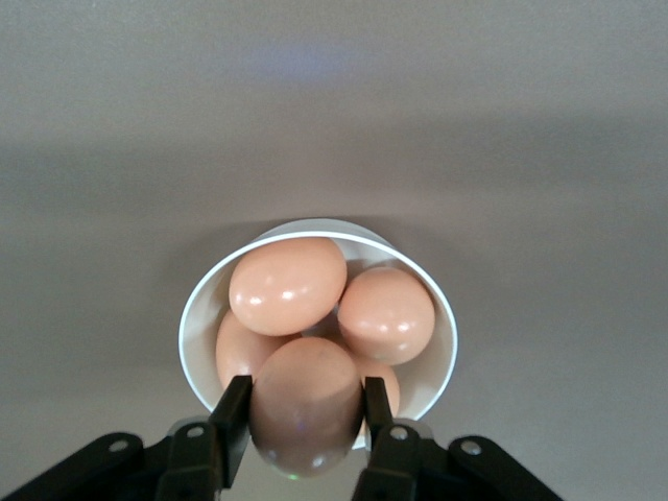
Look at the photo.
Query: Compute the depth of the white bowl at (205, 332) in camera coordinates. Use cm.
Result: It's 18.5 cm away.
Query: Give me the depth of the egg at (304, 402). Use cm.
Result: Depth: 13.3 cm.
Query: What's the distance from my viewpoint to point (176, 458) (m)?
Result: It's about 0.105 m away.
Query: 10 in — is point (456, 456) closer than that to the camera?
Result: yes
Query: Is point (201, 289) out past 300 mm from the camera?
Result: no
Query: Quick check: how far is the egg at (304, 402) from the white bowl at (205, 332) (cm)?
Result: That's roughly 7.4 cm.
